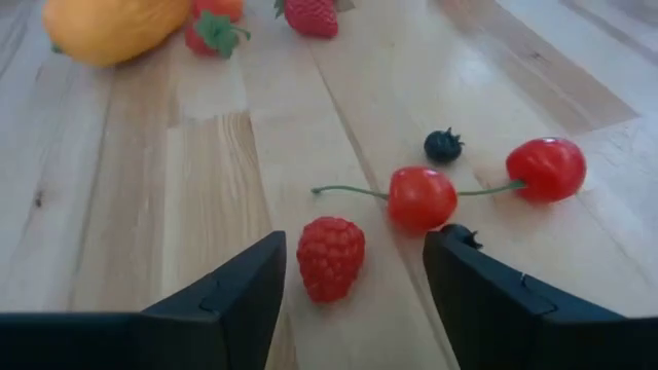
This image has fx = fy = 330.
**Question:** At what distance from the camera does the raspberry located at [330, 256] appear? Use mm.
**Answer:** About 105 mm.

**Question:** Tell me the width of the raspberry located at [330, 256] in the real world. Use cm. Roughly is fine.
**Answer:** About 2 cm.

